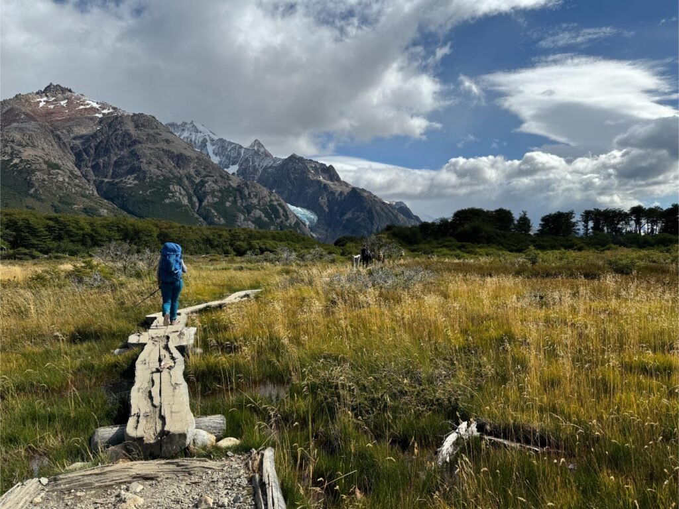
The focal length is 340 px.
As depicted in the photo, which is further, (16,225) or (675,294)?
(16,225)

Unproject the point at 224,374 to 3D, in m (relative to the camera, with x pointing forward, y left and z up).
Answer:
(5.52, 1.86, -1.95)

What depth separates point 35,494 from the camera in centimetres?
263

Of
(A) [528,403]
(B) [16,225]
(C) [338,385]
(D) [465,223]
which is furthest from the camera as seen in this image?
(B) [16,225]

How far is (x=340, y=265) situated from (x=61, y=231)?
3322 inches

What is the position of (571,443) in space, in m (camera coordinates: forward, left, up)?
(3.18, -2.16, -1.77)

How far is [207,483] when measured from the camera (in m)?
2.77

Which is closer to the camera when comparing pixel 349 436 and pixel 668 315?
pixel 349 436

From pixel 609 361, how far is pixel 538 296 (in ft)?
17.2

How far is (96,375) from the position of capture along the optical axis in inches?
220

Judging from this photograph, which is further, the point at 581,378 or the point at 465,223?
the point at 465,223

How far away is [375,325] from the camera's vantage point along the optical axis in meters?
6.74

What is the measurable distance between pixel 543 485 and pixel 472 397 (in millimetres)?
1586

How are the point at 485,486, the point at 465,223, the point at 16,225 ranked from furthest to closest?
the point at 16,225, the point at 465,223, the point at 485,486

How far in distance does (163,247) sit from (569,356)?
773 centimetres

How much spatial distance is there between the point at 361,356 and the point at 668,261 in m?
22.2

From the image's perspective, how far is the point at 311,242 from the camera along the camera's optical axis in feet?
258

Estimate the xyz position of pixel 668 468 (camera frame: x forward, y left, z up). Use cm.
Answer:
(261, -251, -164)

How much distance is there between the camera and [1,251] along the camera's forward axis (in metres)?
48.9

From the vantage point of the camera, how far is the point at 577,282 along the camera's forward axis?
40.7ft

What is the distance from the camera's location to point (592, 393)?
3.95m

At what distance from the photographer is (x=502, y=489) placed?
2682 mm

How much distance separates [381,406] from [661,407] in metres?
2.83
